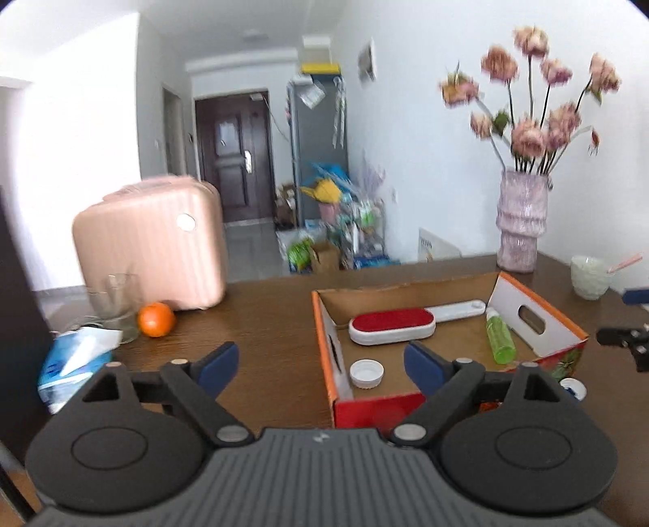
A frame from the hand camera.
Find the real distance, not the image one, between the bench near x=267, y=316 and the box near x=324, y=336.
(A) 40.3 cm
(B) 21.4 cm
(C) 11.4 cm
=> B
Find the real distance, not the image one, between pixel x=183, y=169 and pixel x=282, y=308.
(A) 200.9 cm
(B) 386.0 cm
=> B
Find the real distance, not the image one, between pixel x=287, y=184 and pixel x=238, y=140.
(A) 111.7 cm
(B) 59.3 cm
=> A
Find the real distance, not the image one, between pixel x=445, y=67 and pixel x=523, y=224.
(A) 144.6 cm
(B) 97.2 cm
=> B
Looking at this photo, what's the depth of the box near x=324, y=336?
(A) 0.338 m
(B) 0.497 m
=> A
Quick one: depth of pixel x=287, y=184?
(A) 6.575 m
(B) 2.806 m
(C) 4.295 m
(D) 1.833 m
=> C
